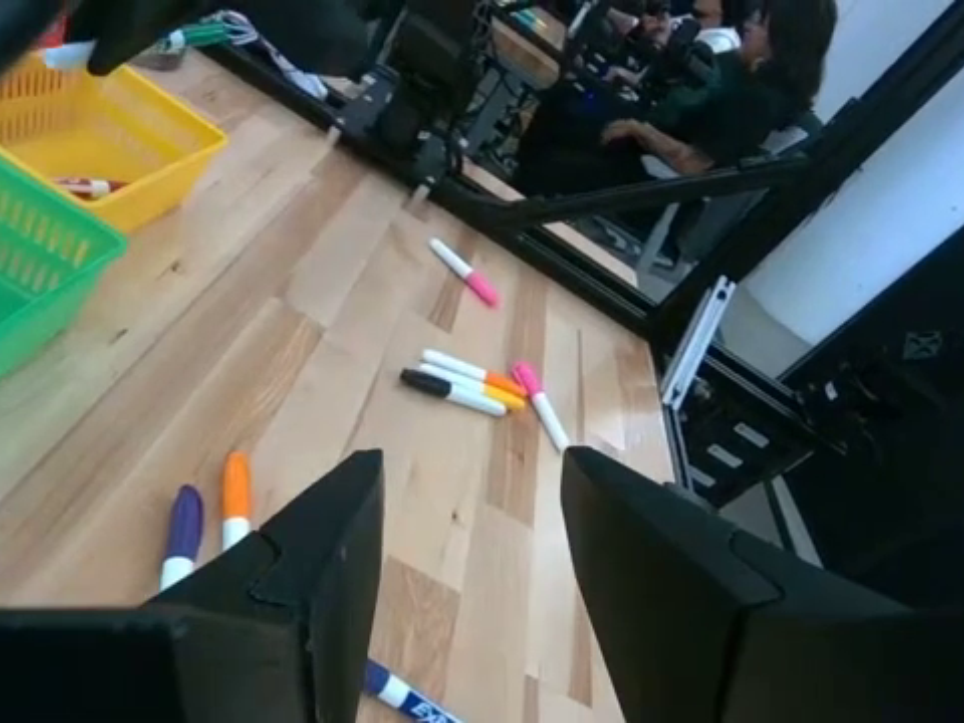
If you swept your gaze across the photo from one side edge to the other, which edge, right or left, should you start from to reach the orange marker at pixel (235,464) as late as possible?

right

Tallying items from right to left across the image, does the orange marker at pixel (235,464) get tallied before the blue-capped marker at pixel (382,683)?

no

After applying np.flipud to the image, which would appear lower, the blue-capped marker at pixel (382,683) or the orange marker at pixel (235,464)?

the orange marker

